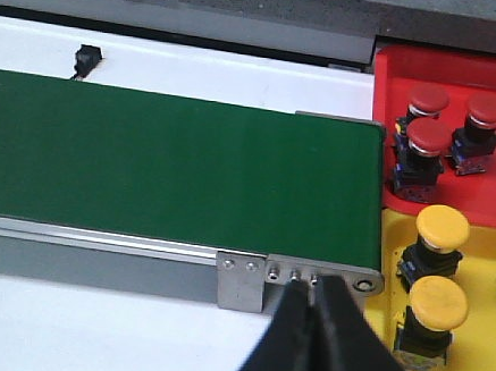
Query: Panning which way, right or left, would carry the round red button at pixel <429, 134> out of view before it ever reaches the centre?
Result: Left
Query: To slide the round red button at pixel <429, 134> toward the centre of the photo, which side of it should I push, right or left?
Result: Right
